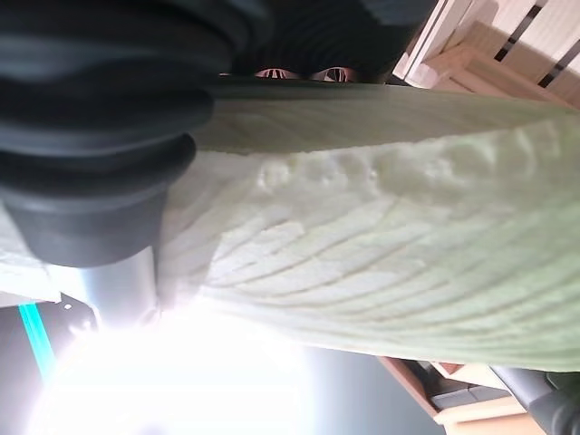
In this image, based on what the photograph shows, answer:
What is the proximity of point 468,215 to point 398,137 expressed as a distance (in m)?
0.031

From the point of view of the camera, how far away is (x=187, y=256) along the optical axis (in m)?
0.092

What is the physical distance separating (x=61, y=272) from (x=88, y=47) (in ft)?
0.229

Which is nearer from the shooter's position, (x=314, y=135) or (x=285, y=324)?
(x=314, y=135)

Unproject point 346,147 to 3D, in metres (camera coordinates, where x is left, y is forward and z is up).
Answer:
(-0.019, 0.077, 0.022)

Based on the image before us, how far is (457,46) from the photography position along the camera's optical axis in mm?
483

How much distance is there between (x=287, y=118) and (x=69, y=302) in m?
0.099

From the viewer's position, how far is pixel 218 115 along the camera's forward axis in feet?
0.266

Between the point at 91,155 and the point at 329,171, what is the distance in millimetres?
55

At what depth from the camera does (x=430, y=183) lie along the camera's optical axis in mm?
84

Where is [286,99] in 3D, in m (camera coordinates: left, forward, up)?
(-0.004, 0.083, 0.038)

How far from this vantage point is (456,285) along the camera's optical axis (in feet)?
0.280

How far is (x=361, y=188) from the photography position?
8.3 centimetres

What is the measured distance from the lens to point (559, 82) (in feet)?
1.419

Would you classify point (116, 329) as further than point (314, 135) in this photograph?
Yes

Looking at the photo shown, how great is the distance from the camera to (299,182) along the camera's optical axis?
7.9 cm

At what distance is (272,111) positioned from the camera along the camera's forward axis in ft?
0.267

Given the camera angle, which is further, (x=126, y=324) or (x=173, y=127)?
(x=126, y=324)

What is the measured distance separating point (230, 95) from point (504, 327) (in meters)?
0.109

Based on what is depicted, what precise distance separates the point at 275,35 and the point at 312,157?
0.049 metres

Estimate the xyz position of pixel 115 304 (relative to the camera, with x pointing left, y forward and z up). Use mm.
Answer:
(52, 96, -24)
